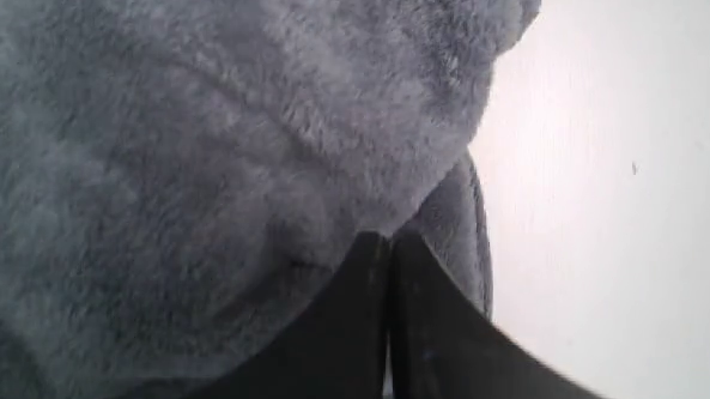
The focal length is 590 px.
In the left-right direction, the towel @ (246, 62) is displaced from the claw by 0.038 metres left.
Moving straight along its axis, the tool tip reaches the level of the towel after 0.058 metres.
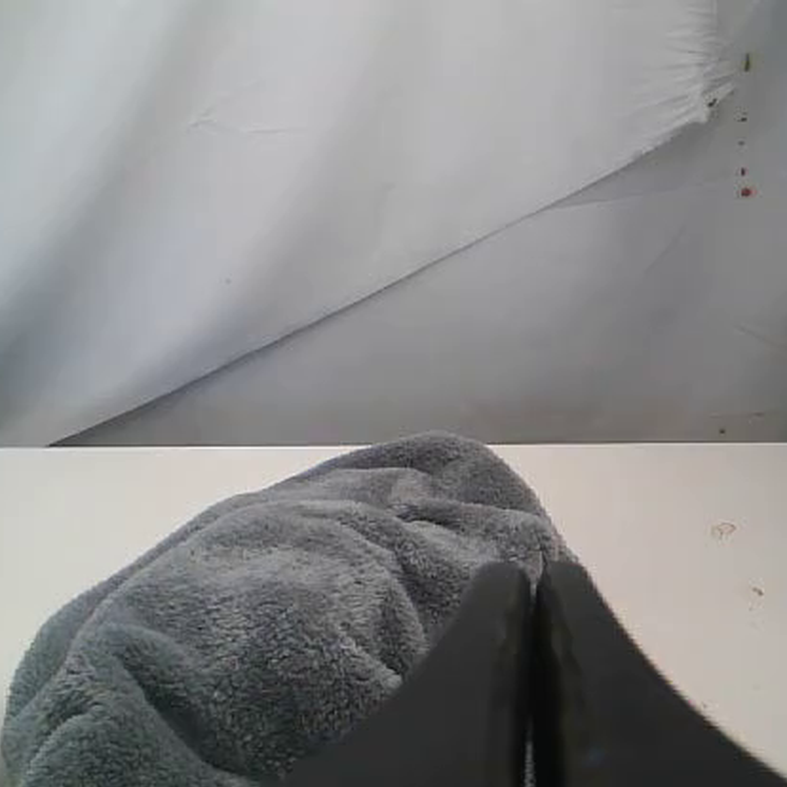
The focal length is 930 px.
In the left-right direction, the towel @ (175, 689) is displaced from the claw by 0.125 metres left.
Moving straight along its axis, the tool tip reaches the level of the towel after 0.189 metres.
